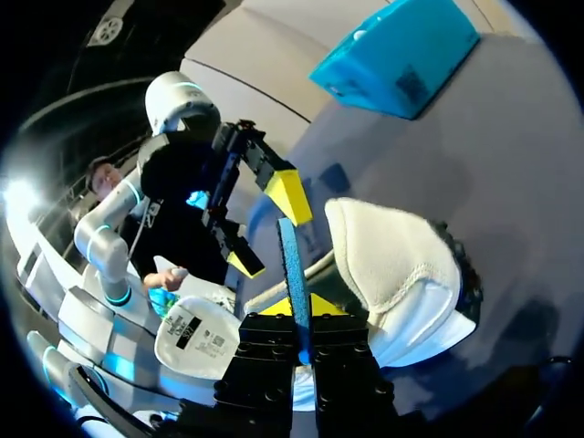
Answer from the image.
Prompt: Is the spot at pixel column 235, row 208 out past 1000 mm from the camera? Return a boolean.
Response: True

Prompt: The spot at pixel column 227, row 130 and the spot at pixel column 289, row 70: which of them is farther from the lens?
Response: The spot at pixel column 289, row 70

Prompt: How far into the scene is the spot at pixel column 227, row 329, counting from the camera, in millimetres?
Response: 135 mm

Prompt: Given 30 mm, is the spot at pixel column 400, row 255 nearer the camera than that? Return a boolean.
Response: False

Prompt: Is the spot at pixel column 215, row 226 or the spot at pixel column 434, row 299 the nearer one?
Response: The spot at pixel column 434, row 299

